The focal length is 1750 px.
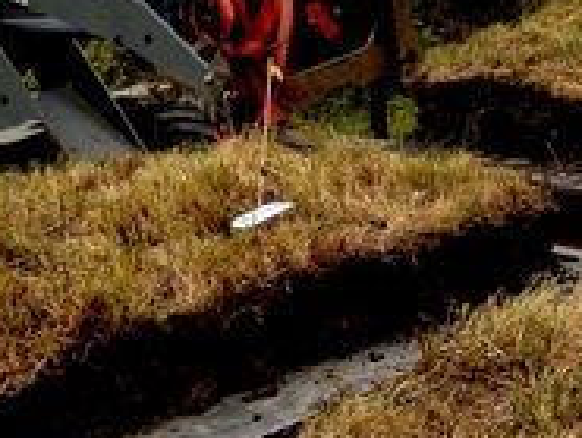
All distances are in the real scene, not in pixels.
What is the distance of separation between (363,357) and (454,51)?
1.36m

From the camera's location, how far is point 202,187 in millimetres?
3558

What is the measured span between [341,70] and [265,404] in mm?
3194

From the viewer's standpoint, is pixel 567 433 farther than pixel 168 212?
No

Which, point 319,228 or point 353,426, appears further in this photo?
point 319,228

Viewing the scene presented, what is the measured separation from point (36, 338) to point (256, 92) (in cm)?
310

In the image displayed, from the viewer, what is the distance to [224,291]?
3099 mm

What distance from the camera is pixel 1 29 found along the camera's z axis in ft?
22.1

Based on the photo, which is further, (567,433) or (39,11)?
(39,11)

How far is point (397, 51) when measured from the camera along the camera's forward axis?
6318mm

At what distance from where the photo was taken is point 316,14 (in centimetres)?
624

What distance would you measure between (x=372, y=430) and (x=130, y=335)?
2.03 feet

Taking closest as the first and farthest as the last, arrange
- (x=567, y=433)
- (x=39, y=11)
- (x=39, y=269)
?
(x=567, y=433)
(x=39, y=269)
(x=39, y=11)

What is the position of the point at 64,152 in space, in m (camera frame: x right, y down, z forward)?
(-0.83, -0.24, 6.49)

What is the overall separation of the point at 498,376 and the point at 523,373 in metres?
0.04

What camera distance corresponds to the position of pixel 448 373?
2.70m

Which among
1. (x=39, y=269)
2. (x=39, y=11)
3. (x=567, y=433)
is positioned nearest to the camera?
(x=567, y=433)

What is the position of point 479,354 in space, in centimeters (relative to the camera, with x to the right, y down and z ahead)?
(30, 21, 273)

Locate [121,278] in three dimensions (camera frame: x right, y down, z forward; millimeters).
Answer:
(-298, 105, 3113)

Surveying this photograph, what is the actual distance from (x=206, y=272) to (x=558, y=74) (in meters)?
1.31

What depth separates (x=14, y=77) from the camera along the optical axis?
657 cm

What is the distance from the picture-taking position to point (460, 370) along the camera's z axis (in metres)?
2.70

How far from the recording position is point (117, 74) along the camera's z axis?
9.18m
